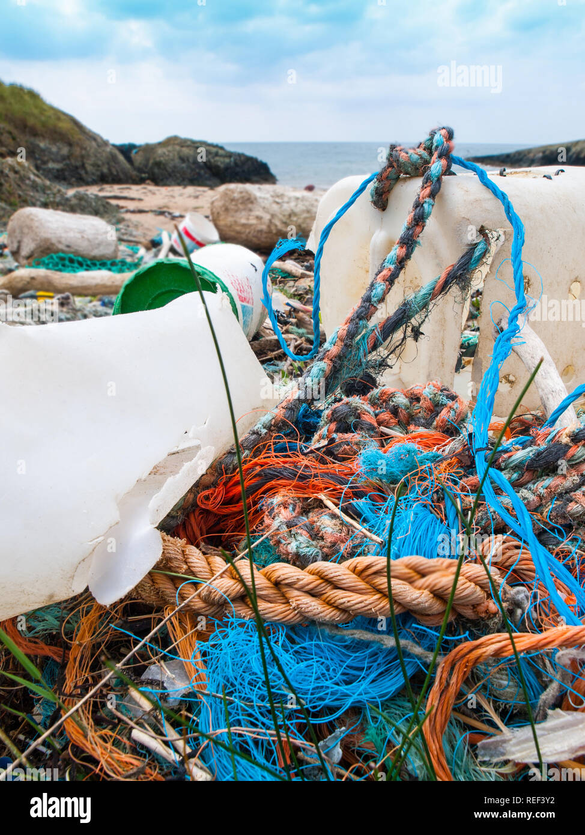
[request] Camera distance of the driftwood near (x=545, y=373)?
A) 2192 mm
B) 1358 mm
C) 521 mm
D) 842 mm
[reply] D
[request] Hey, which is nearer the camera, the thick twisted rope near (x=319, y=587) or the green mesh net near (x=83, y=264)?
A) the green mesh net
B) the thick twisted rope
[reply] B
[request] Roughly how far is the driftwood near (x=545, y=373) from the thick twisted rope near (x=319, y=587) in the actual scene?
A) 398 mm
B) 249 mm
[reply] A
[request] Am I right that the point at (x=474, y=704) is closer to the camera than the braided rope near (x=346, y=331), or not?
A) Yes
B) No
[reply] A
